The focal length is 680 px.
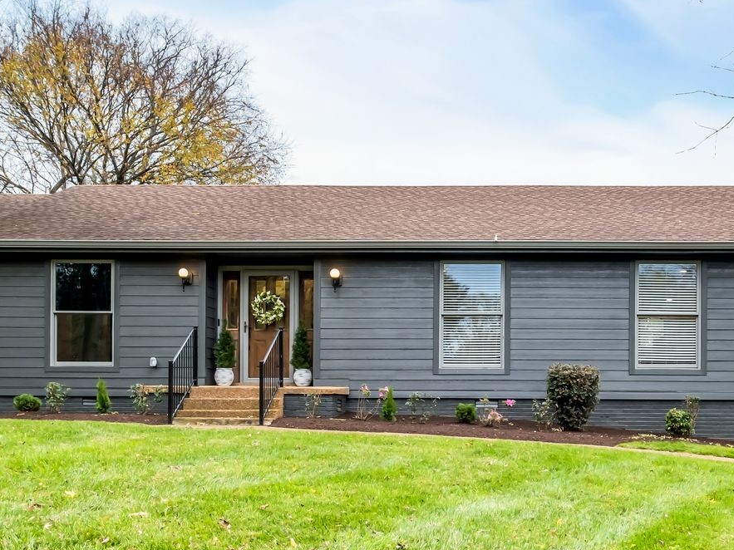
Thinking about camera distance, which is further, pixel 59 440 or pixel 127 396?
pixel 127 396

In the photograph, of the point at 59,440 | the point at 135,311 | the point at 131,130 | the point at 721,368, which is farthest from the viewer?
the point at 131,130

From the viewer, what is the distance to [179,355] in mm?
11521

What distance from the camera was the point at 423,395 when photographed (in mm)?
10827

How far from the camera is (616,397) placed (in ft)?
33.5

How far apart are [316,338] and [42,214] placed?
5.69 m

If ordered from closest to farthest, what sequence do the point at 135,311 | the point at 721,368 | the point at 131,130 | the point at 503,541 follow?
the point at 503,541 → the point at 721,368 → the point at 135,311 → the point at 131,130

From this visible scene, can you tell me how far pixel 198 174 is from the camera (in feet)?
76.0

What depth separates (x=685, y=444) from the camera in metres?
8.42

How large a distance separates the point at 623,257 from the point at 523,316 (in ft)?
6.19

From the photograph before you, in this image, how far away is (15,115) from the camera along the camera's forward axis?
74.6 ft

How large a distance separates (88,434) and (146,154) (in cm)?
1684

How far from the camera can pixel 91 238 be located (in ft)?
39.8

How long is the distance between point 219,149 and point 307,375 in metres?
13.5

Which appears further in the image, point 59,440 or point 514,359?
point 514,359

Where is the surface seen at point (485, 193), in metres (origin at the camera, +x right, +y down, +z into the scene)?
(2.41, -1.52, 13.63)

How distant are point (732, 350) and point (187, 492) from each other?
870cm

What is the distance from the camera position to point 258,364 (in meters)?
12.0

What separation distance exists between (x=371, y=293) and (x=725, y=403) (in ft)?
19.7

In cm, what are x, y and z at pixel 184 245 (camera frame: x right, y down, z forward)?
(-280, -34, 1170)

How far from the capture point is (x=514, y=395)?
34.7 feet

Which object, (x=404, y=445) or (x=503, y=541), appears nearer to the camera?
(x=503, y=541)

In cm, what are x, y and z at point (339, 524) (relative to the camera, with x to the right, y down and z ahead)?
(-17, 167, 437)
